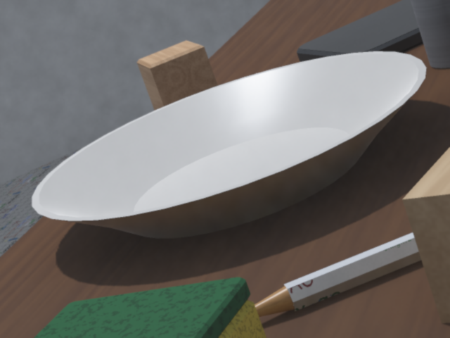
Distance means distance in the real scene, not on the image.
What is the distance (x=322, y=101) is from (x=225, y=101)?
50 mm

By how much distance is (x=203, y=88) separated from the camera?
0.66 metres

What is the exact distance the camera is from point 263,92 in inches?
22.48

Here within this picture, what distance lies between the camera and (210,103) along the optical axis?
0.58 metres

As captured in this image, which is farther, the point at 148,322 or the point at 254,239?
the point at 254,239

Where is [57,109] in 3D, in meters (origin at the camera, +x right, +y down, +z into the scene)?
(-0.543, -0.192, 4.109)

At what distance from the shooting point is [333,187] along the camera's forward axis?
470 mm

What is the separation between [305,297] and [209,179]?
0.15 meters

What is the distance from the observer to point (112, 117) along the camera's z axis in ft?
13.75

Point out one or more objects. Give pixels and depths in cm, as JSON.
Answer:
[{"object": "plate", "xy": [233, 148], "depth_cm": 55.2}]

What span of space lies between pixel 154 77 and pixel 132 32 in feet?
11.70

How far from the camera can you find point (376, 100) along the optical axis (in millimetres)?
515

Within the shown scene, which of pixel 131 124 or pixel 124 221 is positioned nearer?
pixel 124 221

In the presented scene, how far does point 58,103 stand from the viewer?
410.8cm

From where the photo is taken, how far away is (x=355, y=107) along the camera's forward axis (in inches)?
20.77

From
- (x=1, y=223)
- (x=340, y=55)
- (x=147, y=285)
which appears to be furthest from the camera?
(x=1, y=223)

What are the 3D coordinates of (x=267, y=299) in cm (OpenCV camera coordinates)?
(1.2, 3.8, 37.2)

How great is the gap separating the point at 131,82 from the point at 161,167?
367.5cm
